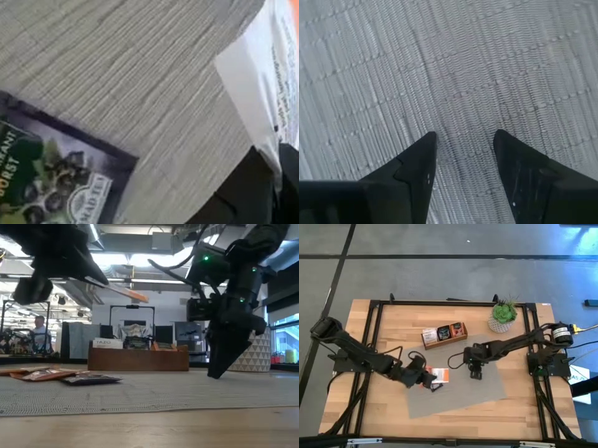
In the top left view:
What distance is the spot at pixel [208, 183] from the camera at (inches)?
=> I'd say 10.1in.
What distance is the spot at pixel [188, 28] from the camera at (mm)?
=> Roughly 261mm.
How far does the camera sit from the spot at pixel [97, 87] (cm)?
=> About 22.2cm.
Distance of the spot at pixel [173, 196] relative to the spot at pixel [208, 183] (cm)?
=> Approximately 2.8cm.
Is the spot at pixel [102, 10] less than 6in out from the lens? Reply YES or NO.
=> NO.
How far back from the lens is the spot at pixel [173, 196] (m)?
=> About 0.241m.
